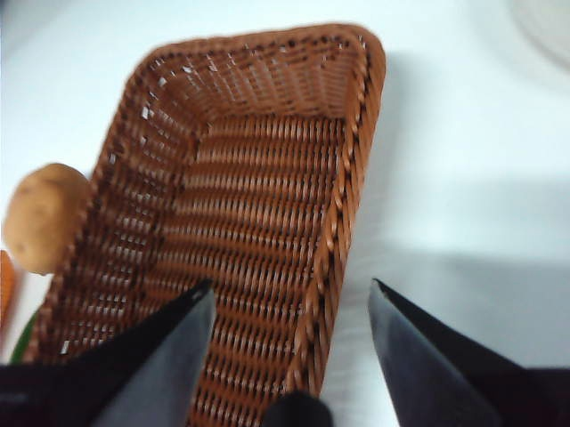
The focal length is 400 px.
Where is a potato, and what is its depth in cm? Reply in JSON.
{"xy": [44, 216], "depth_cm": 28.8}
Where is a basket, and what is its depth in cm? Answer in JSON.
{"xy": [259, 205], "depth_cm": 28.1}
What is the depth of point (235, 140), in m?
0.311
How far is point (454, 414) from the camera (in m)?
0.080
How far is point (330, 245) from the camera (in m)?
0.194
